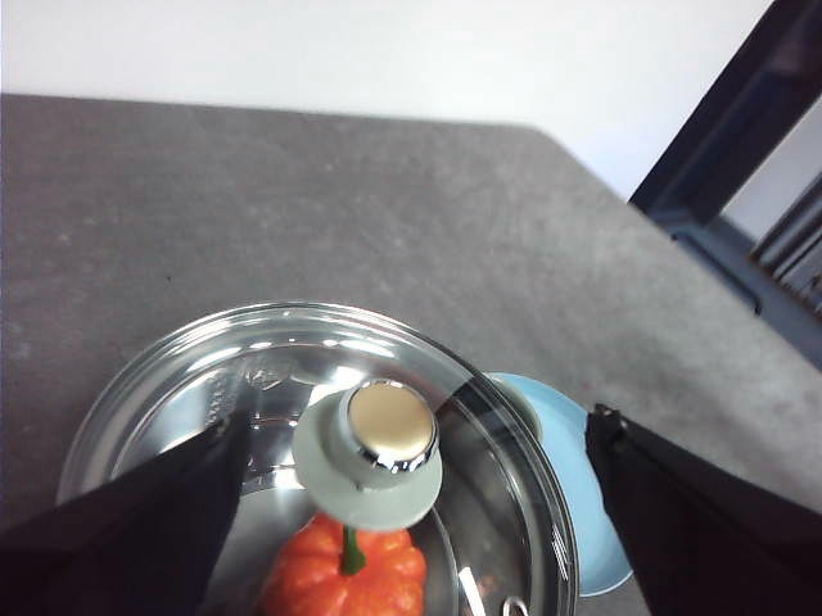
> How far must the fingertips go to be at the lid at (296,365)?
Around 22.5 cm to the lid at (296,365).
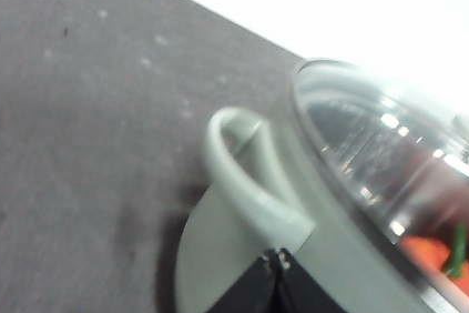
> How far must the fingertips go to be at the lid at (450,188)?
Around 22.0 cm to the lid at (450,188).
